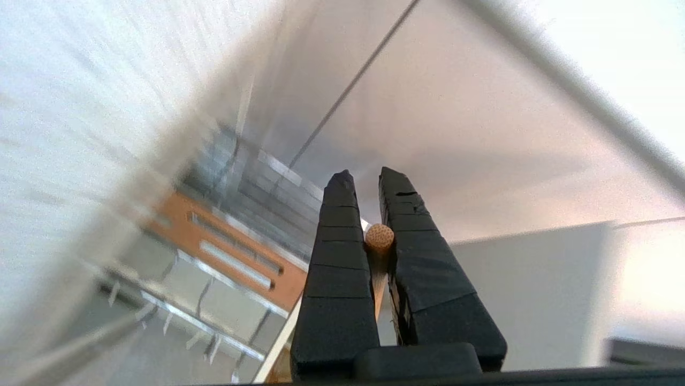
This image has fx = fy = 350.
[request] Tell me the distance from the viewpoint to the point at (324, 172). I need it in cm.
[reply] 61.6 centimetres
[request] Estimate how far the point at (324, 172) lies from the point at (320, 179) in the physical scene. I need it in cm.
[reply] 3.4 centimetres
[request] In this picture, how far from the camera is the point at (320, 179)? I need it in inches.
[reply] 25.5 inches
